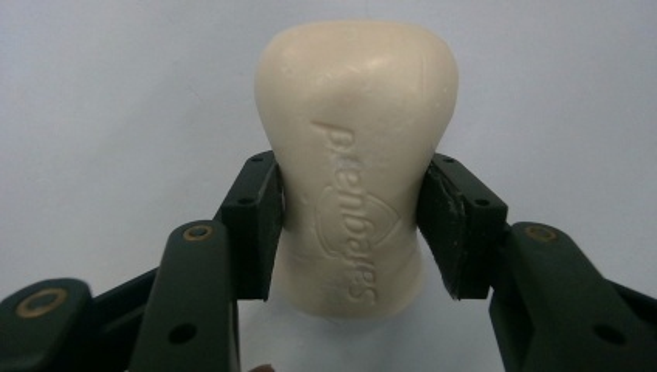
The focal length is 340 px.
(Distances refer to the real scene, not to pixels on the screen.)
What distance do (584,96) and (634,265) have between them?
0.072 metres

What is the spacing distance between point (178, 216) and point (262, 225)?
0.231ft

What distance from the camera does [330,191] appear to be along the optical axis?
88mm

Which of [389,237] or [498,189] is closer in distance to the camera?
[389,237]

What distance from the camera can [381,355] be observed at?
130 millimetres

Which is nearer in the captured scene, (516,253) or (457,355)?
(516,253)

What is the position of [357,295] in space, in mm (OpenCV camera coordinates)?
(9, 33, 100)

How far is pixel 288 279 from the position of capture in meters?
0.106

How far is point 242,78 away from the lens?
141 mm

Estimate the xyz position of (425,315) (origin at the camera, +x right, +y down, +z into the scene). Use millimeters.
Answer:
(39, 51, 131)

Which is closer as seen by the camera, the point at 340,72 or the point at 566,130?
the point at 340,72

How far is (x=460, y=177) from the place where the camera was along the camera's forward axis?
0.089 m

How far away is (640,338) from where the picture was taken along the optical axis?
0.048 m

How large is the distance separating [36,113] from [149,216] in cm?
6.6

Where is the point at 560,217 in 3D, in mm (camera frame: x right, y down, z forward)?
(95, 13, 136)

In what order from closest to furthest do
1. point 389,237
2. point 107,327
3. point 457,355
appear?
1. point 107,327
2. point 389,237
3. point 457,355

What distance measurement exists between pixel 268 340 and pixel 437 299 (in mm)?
68

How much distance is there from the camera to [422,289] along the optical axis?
128mm

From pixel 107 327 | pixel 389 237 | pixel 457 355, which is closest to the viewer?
pixel 107 327

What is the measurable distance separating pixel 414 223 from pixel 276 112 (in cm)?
5.2

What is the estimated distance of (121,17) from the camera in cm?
14.3

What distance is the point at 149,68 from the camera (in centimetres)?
14.1

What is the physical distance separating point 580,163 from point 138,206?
0.598 feet
